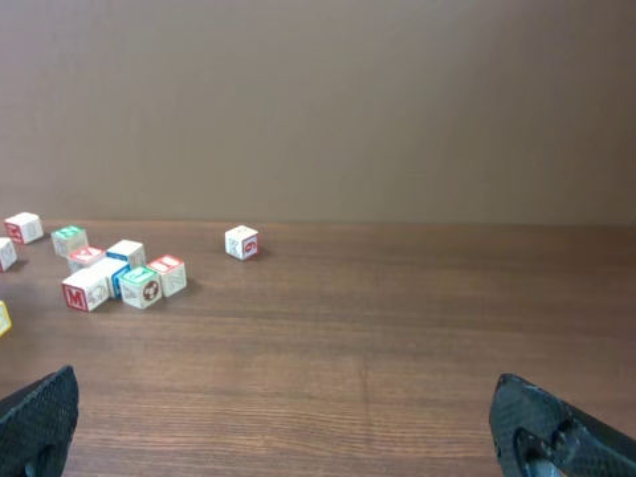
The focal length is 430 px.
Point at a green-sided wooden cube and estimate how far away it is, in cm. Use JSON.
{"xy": [139, 280], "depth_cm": 42.9}
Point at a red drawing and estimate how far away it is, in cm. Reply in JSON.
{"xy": [74, 296], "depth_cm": 42.8}
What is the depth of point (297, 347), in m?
0.383
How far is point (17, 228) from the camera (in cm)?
55.7
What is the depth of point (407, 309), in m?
0.437
